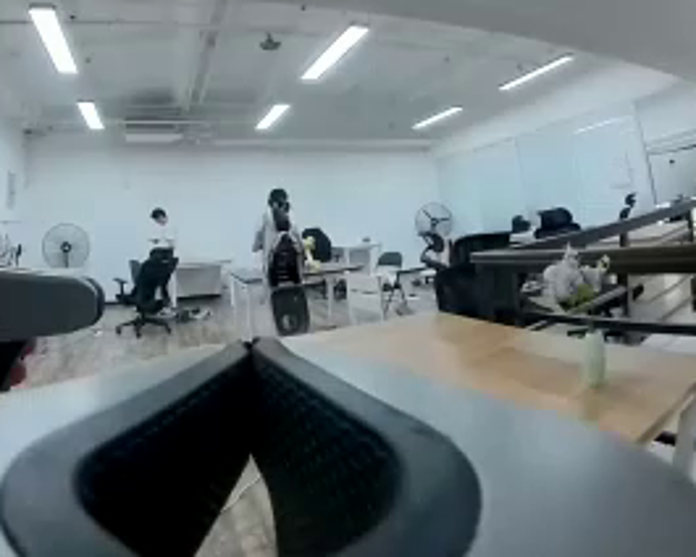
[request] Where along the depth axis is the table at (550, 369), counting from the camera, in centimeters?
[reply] 112.0 centimeters
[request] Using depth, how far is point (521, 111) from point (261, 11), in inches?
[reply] 173.5 inches
